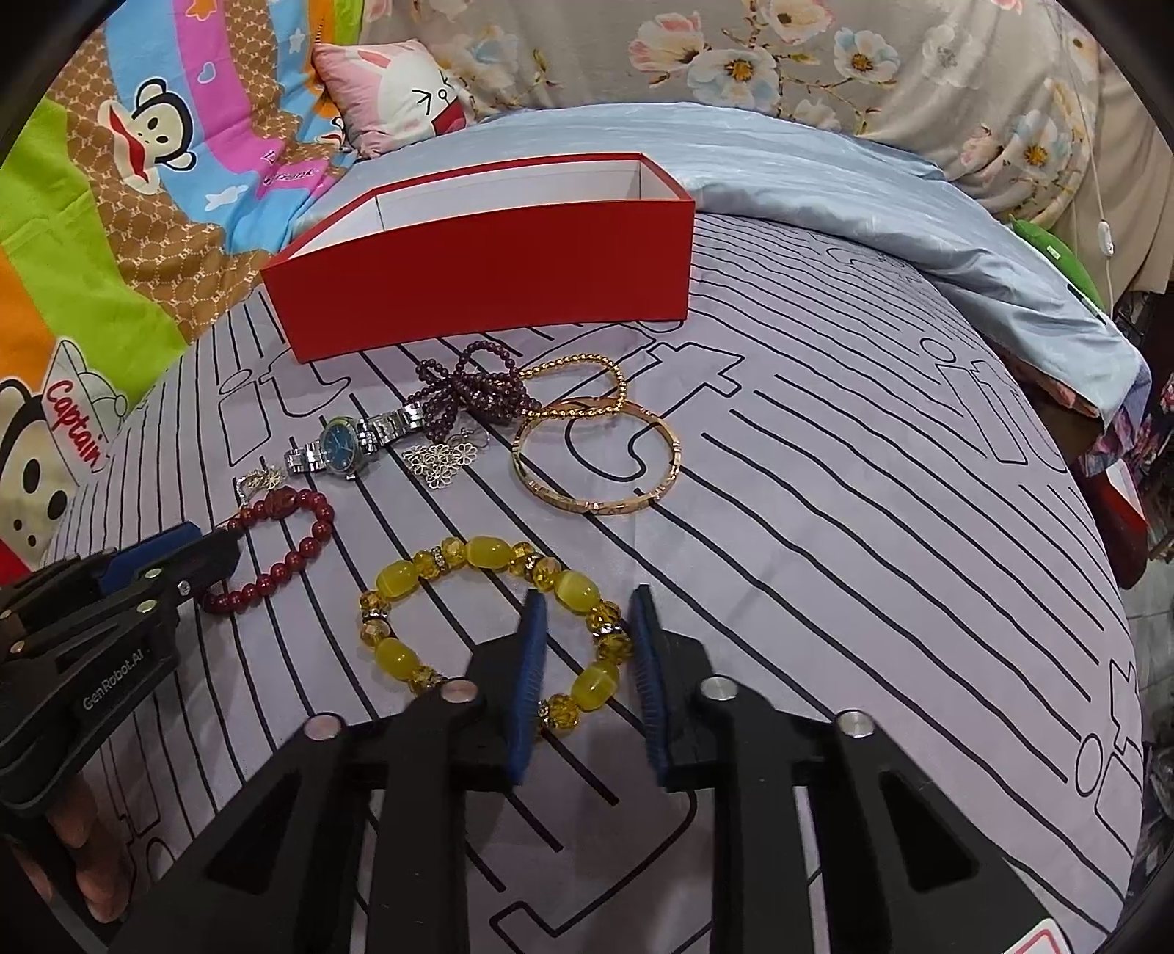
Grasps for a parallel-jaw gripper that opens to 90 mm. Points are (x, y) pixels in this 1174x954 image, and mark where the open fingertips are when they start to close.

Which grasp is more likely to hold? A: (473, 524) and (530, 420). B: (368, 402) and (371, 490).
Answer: B

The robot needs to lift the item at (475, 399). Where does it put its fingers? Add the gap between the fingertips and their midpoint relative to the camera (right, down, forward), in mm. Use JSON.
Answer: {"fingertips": [[425, 378], [447, 449]], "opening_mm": 53, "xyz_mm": [-65, -35, 182]}

